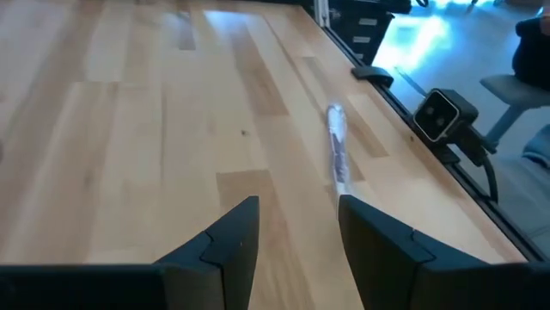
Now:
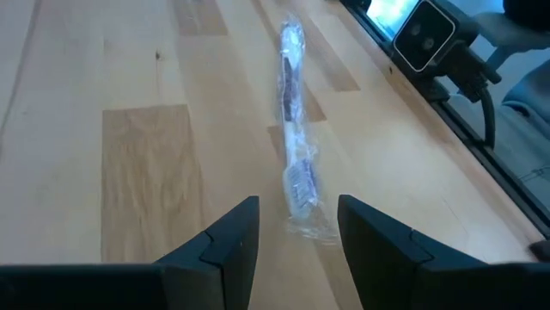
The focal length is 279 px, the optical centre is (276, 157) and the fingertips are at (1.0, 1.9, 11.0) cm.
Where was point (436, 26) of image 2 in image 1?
[445, 109]
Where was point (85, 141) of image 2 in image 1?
[209, 195]
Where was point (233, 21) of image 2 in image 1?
[291, 104]
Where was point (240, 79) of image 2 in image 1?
[301, 150]
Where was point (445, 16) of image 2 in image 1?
[450, 103]
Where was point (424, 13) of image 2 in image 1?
[435, 100]
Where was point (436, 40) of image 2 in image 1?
[446, 120]
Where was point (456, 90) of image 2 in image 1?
[464, 156]
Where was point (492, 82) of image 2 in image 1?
[490, 152]
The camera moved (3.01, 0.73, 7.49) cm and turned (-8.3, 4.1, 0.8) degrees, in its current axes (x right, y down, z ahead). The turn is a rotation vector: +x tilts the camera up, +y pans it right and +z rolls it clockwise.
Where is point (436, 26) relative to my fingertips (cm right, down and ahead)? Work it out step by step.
Same point in image 1: (445, 109)
Lens distortion: small
Corrected for the turn = (445, 109) rotated by (8.3, -4.1, -0.8) degrees = (423, 67)
Parallax in y = 67 − 26 = 41 px
Pixels from centre = 67 − 157 = -90 px
Depth = (focal length × move down − pixels from centre × move ahead) ÷ parallax = (279 × 0.73 − (-90) × 7.49) ÷ 41 = (203.67 − (-674.1)) ÷ 41 = 877.77 ÷ 41 = 21.4 cm
Right of the camera ≈ 12.5 cm
Down from the camera ≈ -10.2 cm
Offset = (right, down, depth) − fingertips = (12.5, -10.2, 21.4) − (1.0, 1.9, 11.0) = (11.5, -12.1, 10.4) cm
Would closing now pinch that exact spot? no
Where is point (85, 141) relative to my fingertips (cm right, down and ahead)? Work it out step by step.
Same point in image 1: (209, 195)
Lens distortion: small
Corrected for the turn = (209, 195) rotated by (8.3, -4.1, -0.8) degrees = (188, 156)
Parallax in x = 188 − 85 = 103 px
Pixels from centre = 188 − 276 = -88 px
Depth = (focal length × move right − pixels from centre × move ahead) ÷ parallax = (279 × 3.01 − (-88) × 7.49) ÷ 103 = (839.79 − (-659.12)) ÷ 103 = 1498.91 ÷ 103 = 14.6 cm
Right of the camera = (x − centre x) × depth ÷ focal length = (85 − 276) × 14.6 ÷ 279 = -10.0 cm
Down from the camera = (y − centre y) × depth ÷ focal length = (141 − 157) × 14.6 ÷ 279 = -0.8 cm
Offset = (right, down, depth) − fingertips = (-10.0, -0.8, 14.6) − (1.0, 1.9, 11.0) = (-11.0, -2.7, 3.6) cm
Would closing now pinch that exact spot? no
